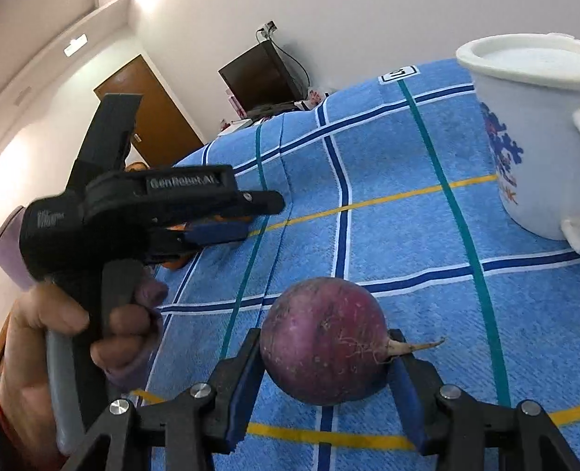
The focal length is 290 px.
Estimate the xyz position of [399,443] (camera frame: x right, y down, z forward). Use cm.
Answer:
(4.1, 8.1, 8.4)

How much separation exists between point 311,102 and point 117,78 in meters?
3.69

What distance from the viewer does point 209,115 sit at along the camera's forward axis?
3325mm

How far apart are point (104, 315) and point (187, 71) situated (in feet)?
11.66

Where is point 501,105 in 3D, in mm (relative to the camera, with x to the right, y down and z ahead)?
(86, -58, 87)

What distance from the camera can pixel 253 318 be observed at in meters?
0.18

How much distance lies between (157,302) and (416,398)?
0.486ft

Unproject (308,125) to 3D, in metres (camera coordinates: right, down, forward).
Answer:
(0.015, -0.101, 0.249)

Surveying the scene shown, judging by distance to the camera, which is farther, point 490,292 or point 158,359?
point 158,359

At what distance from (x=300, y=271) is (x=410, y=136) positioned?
134 mm

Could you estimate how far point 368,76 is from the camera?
1237 millimetres

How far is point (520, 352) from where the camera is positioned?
0.263 feet

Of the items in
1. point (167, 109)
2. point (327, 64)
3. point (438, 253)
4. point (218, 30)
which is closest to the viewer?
point (438, 253)

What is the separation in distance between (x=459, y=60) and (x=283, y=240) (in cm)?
17.3

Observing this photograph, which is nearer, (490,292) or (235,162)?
(490,292)

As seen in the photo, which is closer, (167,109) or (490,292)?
(490,292)

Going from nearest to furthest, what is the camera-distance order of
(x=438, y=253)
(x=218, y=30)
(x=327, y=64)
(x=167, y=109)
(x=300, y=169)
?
(x=438, y=253)
(x=300, y=169)
(x=327, y=64)
(x=218, y=30)
(x=167, y=109)

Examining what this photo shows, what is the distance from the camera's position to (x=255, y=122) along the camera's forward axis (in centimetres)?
204.9

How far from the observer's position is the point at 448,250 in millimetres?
138

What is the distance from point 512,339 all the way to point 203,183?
0.541 ft

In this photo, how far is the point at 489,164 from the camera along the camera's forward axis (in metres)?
0.17

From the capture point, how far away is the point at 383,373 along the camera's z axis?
0.09 m

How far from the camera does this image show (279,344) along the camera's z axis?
3.39 inches
